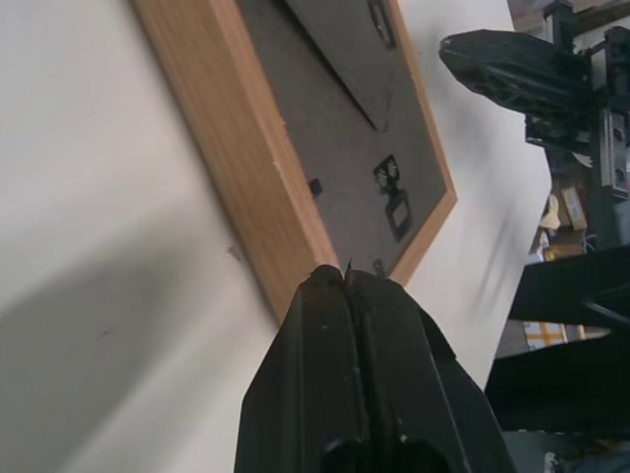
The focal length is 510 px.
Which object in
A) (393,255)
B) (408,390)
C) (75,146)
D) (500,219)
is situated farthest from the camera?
(500,219)

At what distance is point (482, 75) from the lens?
0.740 feet

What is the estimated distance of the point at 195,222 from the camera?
135 mm

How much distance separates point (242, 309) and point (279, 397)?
3.22 inches

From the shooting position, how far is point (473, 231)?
1.090 feet

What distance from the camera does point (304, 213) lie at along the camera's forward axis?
128mm

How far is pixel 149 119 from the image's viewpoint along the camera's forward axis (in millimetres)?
126

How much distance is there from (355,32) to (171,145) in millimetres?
75

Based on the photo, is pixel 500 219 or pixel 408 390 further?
pixel 500 219

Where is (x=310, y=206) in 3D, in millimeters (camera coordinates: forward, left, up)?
(130, 1, 8)

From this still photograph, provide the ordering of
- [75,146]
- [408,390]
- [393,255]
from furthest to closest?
[393,255]
[75,146]
[408,390]

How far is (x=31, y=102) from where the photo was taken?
10.1 centimetres

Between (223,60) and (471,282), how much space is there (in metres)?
0.250

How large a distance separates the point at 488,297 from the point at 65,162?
0.315 m

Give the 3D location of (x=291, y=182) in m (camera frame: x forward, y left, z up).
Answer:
(0.125, 0.006, 0.013)

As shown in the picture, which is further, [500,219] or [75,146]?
[500,219]

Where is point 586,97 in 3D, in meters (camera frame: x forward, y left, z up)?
(0.234, -0.125, 0.064)

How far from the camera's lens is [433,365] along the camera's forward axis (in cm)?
6.8

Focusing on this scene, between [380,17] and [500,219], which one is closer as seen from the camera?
[380,17]

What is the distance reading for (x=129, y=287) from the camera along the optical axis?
0.115 meters

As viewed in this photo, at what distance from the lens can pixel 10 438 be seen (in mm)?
91

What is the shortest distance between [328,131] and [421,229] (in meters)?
0.070

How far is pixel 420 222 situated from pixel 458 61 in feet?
0.266
